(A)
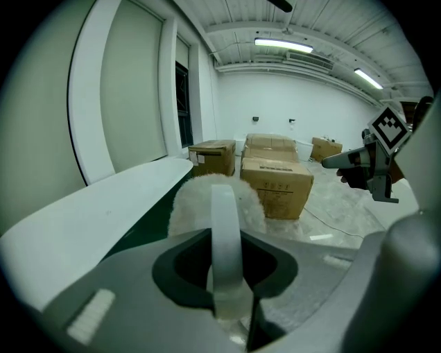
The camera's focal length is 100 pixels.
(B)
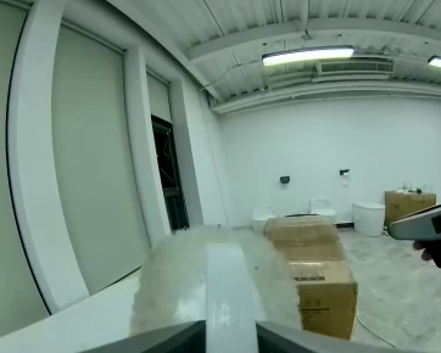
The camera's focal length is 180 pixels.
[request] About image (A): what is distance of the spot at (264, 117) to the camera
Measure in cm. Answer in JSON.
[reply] {"result_cm": 257.7}
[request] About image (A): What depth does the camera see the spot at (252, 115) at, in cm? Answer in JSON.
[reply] {"result_cm": 262.9}
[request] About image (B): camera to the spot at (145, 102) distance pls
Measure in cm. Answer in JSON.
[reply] {"result_cm": 161.9}
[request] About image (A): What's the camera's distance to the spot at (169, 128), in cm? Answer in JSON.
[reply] {"result_cm": 113.5}
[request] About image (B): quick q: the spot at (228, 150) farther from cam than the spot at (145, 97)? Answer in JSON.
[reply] {"result": true}
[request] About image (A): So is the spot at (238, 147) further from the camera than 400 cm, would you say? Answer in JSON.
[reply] {"result": false}
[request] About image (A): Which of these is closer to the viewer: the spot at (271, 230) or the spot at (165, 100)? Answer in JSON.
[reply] {"result": "spot at (271, 230)"}
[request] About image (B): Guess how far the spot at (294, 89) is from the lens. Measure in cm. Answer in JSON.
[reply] {"result_cm": 284.1}
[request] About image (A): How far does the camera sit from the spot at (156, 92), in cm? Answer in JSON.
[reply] {"result_cm": 91.8}
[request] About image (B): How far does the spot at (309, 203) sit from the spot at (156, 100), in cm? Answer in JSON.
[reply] {"result_cm": 268.0}
